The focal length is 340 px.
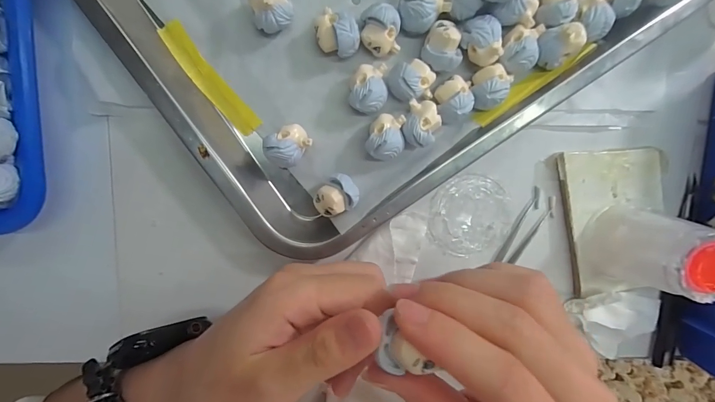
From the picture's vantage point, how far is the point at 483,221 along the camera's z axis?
0.244 m

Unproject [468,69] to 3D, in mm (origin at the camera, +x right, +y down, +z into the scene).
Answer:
(71, -84, 219)

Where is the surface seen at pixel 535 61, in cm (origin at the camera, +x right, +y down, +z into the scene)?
(11.0, -8.6, 21.2)

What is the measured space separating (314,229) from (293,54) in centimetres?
11.1

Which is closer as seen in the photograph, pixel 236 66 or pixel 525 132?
pixel 236 66

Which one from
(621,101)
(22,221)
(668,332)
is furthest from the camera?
(668,332)

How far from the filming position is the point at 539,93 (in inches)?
8.52

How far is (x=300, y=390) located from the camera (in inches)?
5.31

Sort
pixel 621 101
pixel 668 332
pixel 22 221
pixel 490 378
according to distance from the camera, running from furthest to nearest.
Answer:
pixel 668 332, pixel 621 101, pixel 22 221, pixel 490 378

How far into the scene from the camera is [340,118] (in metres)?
0.223

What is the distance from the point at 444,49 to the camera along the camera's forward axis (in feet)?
0.660

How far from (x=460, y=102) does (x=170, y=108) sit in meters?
0.169

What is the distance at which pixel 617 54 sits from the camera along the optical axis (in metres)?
0.211

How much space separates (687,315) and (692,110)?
0.493 ft

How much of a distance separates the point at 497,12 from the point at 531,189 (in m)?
0.118

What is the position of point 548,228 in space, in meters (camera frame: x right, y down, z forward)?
(0.138, 0.020, 0.248)

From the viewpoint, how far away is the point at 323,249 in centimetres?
21.4

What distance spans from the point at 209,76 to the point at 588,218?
0.889 feet

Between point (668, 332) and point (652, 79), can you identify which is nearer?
point (652, 79)

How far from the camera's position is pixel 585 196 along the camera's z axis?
9.36 inches

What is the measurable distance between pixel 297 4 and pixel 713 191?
314mm

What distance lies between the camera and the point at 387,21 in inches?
7.66

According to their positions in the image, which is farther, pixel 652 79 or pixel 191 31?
pixel 652 79
